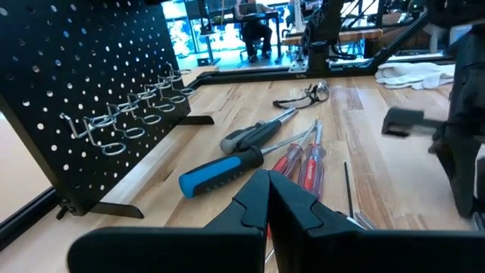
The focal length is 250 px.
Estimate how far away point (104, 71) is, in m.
0.32
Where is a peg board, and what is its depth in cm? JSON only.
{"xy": [86, 48], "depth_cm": 29.8}
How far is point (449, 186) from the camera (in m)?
0.29
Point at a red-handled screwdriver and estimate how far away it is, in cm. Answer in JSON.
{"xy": [311, 177], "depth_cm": 32.4}
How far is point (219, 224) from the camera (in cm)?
6.1
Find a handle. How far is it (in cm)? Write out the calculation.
Position in the image: (217, 171)
Edge pixels: (180, 188), (261, 154)
Apparent size = sqrt((261 - 180)^2 + (188 - 154)^2) = 88 px
True size ≈ 12.7 cm
Distance = focal length * true size / apparent size = 250 * 12.7 / 88 = 36.1 cm
